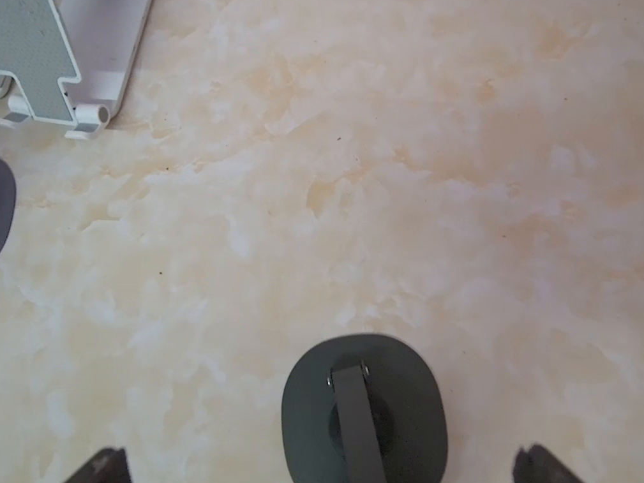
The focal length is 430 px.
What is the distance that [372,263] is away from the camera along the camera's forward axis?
23.7 centimetres

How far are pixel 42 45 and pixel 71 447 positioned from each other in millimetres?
209

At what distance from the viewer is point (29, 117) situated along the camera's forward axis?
0.881 ft

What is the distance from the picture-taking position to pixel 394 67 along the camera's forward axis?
0.26m

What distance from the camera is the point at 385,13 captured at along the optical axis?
0.883ft

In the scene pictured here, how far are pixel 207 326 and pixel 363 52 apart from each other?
0.18 metres

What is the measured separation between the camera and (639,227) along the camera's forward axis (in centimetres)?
22.3

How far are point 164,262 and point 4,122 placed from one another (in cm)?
13.0

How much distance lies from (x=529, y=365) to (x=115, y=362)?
22.3 centimetres

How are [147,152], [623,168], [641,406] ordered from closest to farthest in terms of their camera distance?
[641,406] < [623,168] < [147,152]

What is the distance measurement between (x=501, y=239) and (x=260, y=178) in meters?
0.14

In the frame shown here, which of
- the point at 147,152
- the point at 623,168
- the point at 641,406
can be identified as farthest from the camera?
the point at 147,152

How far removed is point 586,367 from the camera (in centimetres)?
21.3

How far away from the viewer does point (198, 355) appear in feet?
0.79

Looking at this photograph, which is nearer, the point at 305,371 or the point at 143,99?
the point at 305,371

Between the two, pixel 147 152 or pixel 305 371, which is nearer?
pixel 305 371

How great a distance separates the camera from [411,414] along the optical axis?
21.8cm

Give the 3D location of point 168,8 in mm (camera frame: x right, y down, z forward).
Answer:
(-106, -152, 291)

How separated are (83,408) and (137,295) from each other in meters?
0.06

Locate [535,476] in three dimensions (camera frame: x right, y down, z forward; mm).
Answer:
(42, 43, 87)

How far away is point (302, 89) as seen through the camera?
265 mm

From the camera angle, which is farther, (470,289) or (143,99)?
(143,99)

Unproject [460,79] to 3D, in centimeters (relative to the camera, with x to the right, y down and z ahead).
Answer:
(8.2, -9.0, 25.3)
